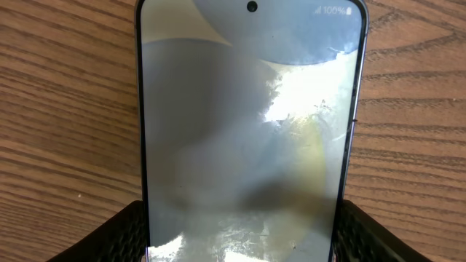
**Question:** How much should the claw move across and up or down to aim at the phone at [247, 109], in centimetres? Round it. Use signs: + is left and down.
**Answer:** (-1, -4)

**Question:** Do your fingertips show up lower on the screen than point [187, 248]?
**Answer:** no

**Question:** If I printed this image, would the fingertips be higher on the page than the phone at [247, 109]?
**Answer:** no

